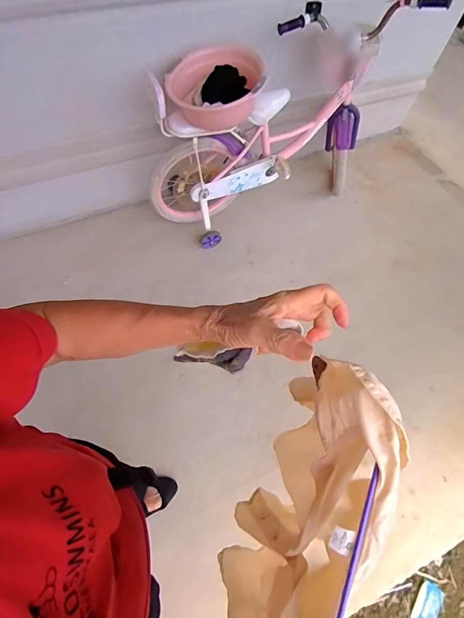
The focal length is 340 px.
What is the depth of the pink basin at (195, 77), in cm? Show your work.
Endpoints: (165, 75), (263, 75)
True size ≈ 34.1 cm
Apparent size = 263 - 165 = 98 px
Depth = focal length × true size / apparent size = 340 × 34.1 / 98 = 118.3 cm
